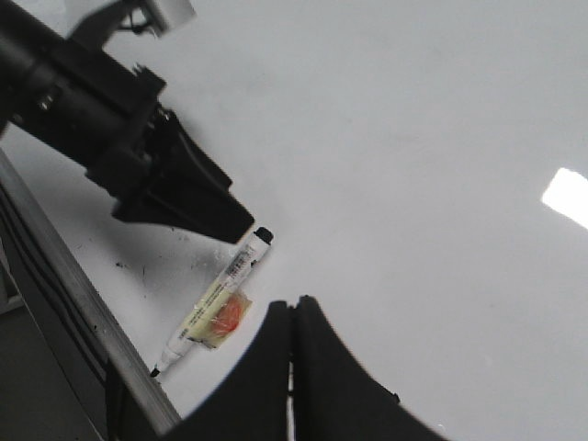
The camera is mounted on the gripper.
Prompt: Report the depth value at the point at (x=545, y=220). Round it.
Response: 29 cm

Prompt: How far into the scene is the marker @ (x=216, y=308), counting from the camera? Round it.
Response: 33 cm

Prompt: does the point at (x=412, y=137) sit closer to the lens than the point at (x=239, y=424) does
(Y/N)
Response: N

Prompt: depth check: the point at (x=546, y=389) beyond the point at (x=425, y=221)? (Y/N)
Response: N

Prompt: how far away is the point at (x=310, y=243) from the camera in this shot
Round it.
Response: 34 cm

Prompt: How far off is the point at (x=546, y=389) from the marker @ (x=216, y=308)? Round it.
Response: 22 cm

